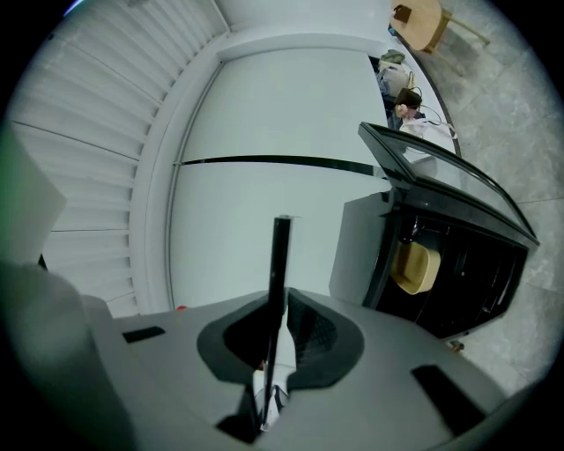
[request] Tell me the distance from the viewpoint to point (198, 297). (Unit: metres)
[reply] 1.102 metres
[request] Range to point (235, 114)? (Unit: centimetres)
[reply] 103.6 centimetres
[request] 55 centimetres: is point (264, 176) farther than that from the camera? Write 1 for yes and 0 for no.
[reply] 1
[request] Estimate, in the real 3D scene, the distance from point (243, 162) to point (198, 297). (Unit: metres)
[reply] 1.348 metres
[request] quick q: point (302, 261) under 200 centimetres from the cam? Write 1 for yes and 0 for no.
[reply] 1
